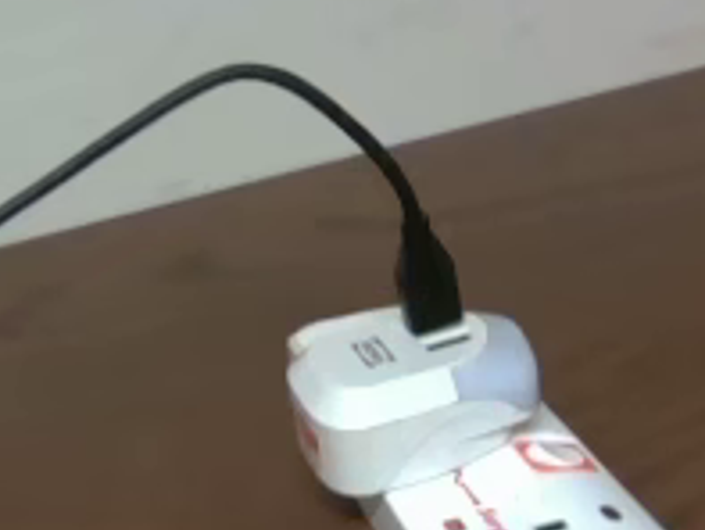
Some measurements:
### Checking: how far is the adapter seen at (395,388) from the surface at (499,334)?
approximately 1.4 inches

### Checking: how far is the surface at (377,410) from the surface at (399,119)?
approximately 13.1 inches

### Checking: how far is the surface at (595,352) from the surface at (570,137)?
approximately 7.9 inches

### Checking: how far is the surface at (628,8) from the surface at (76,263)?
approximately 12.4 inches

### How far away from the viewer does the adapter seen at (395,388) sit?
approximately 13.4 inches

